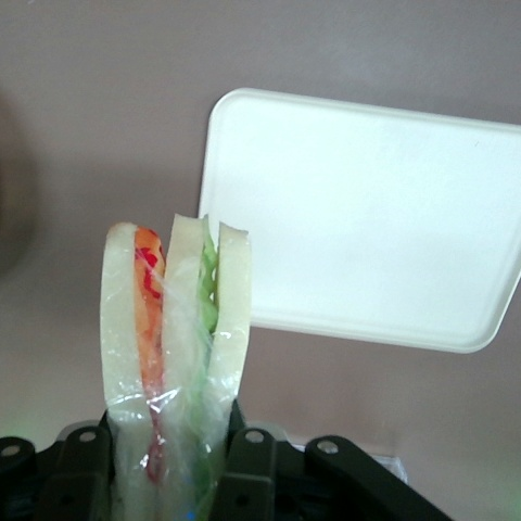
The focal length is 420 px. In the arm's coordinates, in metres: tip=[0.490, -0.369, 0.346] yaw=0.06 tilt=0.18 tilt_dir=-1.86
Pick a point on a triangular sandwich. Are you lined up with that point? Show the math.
Triangular sandwich: pixel (177, 337)
Going straight down, the gripper lands at: (180, 400)
Error right in the image: about 0.005 m
Error up in the image: about 0.042 m
Image right, in the arm's axes = (cos(yaw), sin(yaw)) = (cos(0.06), sin(0.06)) = (0.998, 0.060)
Image up, in the arm's axes = (-sin(yaw), cos(yaw)) = (-0.060, 0.998)
Move = error right * image right + error up * image up = 0.005 * (0.998, 0.060) + 0.042 * (-0.060, 0.998) = (0.002, 0.042) m
Goal = tip + move = (0.490, -0.369) + (0.002, 0.042) = (0.492, -0.327) m
Distance to move = sqrt(0.002^2 + 0.042^2) = 0.042 m
Lined up (within 0.02 m)? 0.042 >= 0.02, so no
